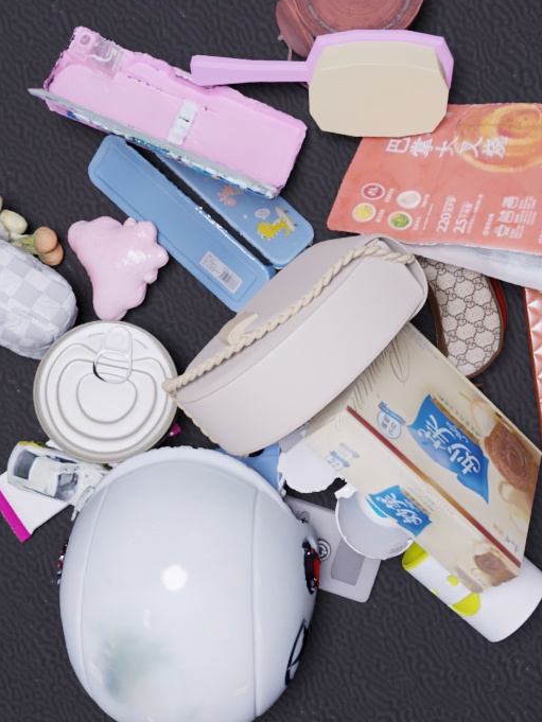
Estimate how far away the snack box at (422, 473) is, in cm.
83.1
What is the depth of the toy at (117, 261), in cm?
91.6
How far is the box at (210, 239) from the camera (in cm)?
90.9
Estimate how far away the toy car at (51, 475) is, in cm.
92.7
